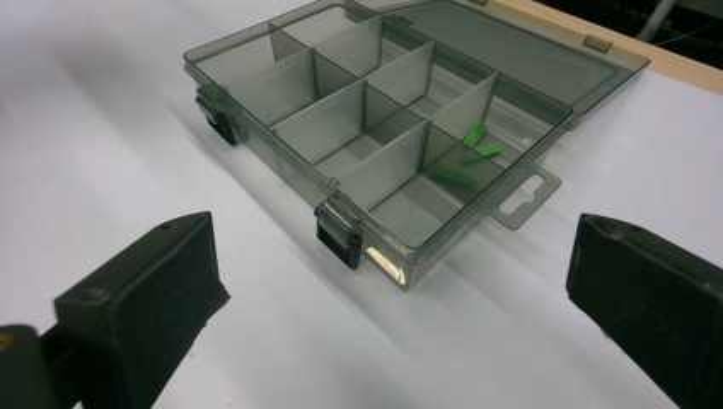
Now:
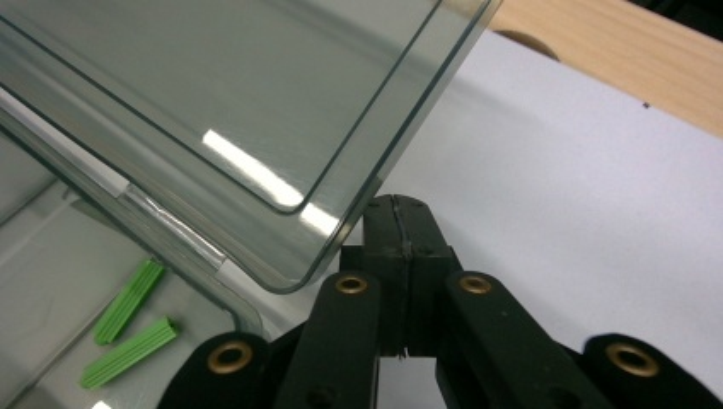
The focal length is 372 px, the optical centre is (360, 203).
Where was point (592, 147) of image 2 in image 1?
[700, 115]
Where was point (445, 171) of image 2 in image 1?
[615, 116]
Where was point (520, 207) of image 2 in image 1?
[659, 134]
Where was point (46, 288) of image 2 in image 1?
[469, 109]
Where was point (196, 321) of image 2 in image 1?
[502, 151]
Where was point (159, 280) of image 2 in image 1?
[482, 134]
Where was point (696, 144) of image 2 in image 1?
out of view
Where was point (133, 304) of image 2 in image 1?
[477, 138]
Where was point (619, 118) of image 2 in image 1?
[716, 105]
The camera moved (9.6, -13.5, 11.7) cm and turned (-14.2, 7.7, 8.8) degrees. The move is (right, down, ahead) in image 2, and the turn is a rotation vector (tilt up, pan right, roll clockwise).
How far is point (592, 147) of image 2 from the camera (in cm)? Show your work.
Match in image 1: (700, 115)
Lens distortion: small
With the camera's turn undone = (700, 115) rotated by (14.2, -7.7, -8.8) degrees = (624, -24)
Parallax in y = -24 - 147 = -171 px
Pixels from centre = -24 - 203 = -227 px
Depth = (focal length * move down - pixels from centre * move ahead) / parallax = (372 * (-13.5) - (-227) * 11.7) / (-171) = (-5022 - (-2655.9)) / (-171) = -2366.1 / (-171) = 13.8 cm
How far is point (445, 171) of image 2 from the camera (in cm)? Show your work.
Match in image 1: (615, 116)
Lens distortion: small
With the camera's turn undone = (615, 116) rotated by (14.2, -7.7, -8.8) degrees = (546, -14)
Parallax in y = -14 - 171 = -185 px
Pixels from centre = -14 - 203 = -217 px
Depth = (focal length * move down - pixels from centre * move ahead) / parallax = (372 * (-13.5) - (-217) * 11.7) / (-185) = (-5022 - (-2538.9)) / (-185) = -2483.1 / (-185) = 13.4 cm
